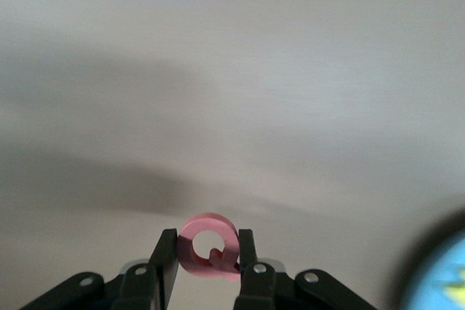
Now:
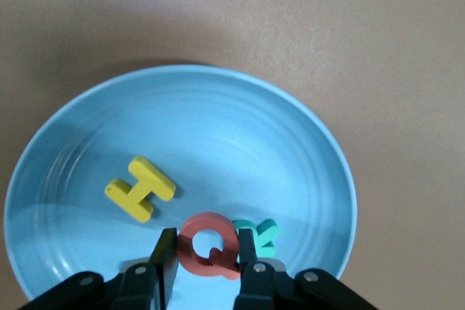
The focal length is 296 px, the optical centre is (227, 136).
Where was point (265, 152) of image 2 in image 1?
out of view
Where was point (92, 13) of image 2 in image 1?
[440, 182]
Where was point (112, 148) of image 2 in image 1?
[446, 261]
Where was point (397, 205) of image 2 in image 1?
out of view
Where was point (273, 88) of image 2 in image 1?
out of view
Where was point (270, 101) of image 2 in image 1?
out of view
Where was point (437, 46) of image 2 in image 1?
out of view
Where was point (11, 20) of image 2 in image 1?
[397, 193]
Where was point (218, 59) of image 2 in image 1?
out of view
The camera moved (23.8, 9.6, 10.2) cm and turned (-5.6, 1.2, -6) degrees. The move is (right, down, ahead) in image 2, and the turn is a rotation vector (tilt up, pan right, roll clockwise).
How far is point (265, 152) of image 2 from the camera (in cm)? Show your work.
In image 1: out of view, so can't triangulate
Depth ≈ 17.6 cm
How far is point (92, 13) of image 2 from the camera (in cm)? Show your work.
In image 1: (440, 182)
Lens distortion: small
Corrected for the turn = (440, 182) rotated by (5.6, -1.2, 6) degrees = (424, 173)
Parallax in x = 424 − 92 = 332 px
Pixels from centre = 424 − 227 = 197 px
Depth = (focal length × move right − pixels from centre × move ahead) / parallax = (296 × 23.8 − 197 × 10.2) / 332 = (7044.8 − 2009.4) / 332 = 5035.4 / 332 = 15.2 cm
